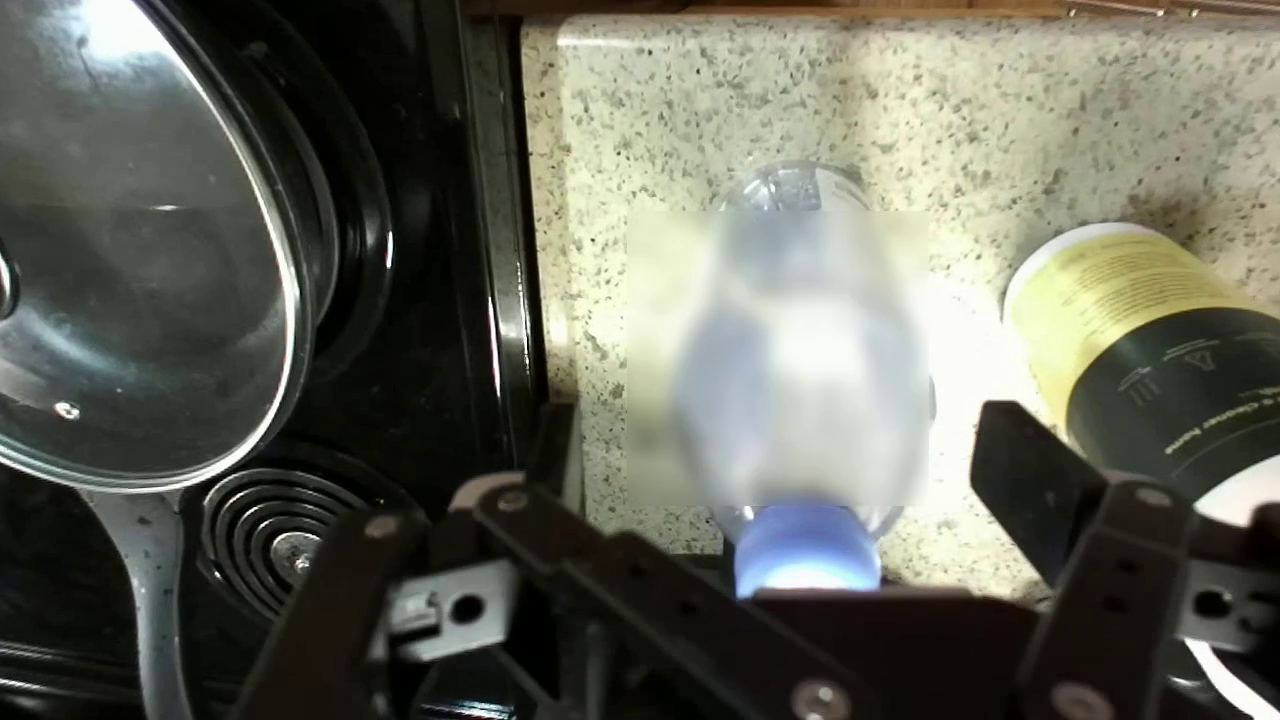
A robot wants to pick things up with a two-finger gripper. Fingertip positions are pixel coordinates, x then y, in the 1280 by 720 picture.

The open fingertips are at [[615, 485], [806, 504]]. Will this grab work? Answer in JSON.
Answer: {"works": false, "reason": "finger_hits_object"}

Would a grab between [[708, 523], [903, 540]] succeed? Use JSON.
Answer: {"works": true}

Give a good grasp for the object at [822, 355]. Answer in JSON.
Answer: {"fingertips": [[668, 518], [949, 510]]}

